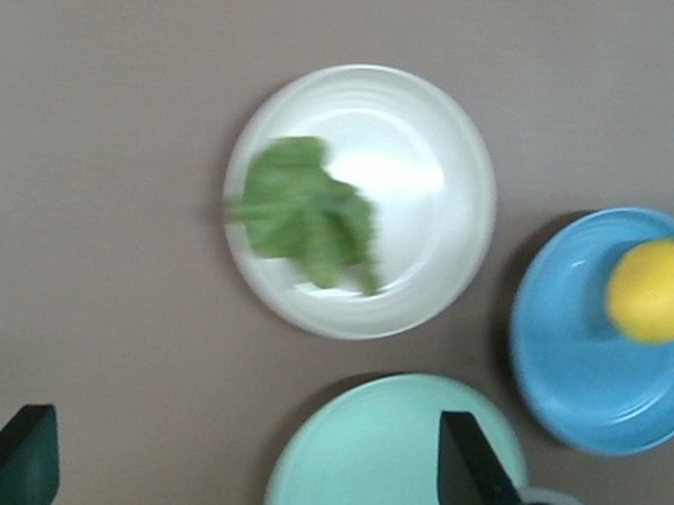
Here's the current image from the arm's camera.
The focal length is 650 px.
The sideways and vertical offset from the gripper's axis to the crinkled green lettuce is one inch to the right and one inch up.
Depth-wise, along the approach, the lemon lies in front of the fingers by twelve inches.
The forward offset of the crinkled green lettuce from the gripper's fingertips along the tool axis is eleven inches.
